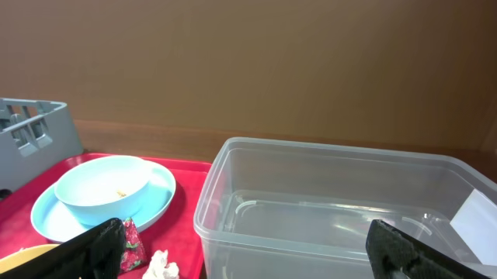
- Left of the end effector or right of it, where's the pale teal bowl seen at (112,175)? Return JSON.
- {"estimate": "left"}
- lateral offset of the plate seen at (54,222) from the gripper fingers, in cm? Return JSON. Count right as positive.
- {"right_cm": -25}
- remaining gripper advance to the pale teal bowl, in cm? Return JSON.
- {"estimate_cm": 27}
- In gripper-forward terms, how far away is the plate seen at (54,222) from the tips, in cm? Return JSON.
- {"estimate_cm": 18}
